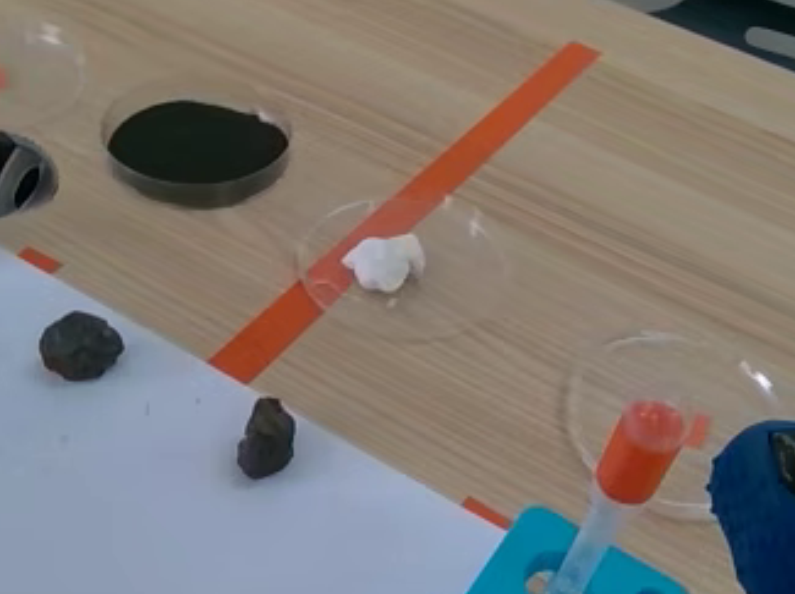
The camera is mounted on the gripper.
The width across the dark stone seen at (79, 348) works out to 1.0 in.
Measured from the camera, the dark stone seen at (79, 348) is 13.8 in away.
